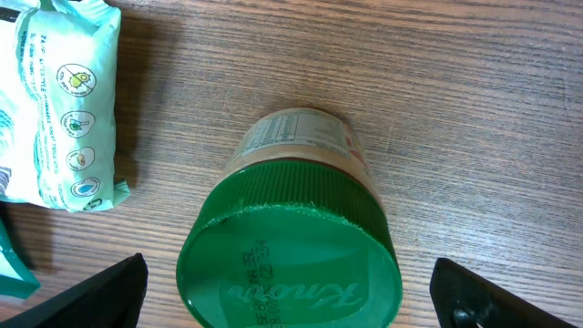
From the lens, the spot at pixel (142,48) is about 14.0 centimetres away.
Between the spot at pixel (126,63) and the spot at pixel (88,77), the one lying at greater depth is the spot at pixel (126,63).
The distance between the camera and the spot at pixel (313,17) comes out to 12.8 centimetres.
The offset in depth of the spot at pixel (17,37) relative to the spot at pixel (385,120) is -4.0 centimetres.
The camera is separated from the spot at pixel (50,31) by 10.6 centimetres.
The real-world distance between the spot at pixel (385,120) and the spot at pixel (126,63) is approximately 13.0 centimetres.
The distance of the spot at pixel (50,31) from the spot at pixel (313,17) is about 10.1 centimetres.
